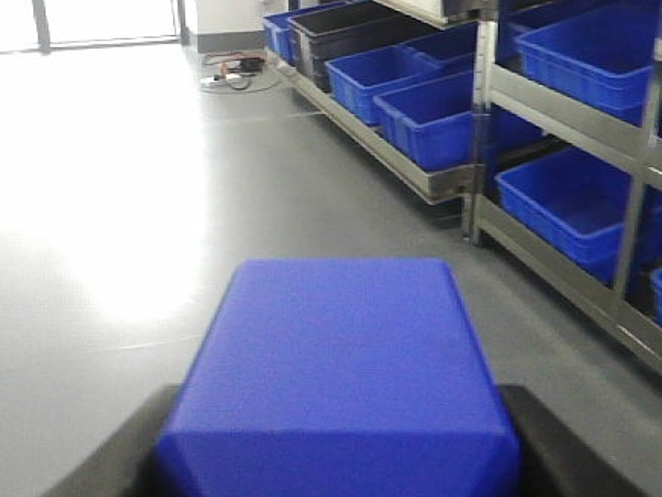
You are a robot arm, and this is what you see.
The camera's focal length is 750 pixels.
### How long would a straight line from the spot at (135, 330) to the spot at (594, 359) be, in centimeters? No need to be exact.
115cm

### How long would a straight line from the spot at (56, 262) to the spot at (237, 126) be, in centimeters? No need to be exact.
129cm

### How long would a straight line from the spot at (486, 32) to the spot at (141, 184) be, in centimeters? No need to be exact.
140cm

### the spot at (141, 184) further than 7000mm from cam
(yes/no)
No

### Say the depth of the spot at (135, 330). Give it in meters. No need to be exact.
1.95m

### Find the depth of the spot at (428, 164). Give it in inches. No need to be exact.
91in

